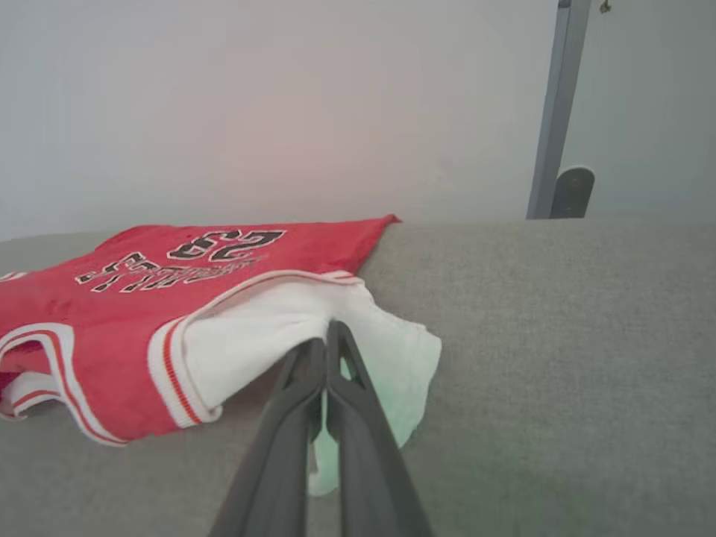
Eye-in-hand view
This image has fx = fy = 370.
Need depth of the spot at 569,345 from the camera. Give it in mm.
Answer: 229 millimeters
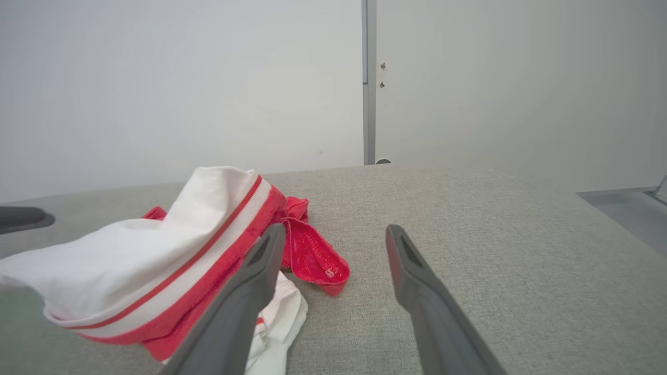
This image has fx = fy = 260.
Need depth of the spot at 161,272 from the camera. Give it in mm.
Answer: 136 millimeters
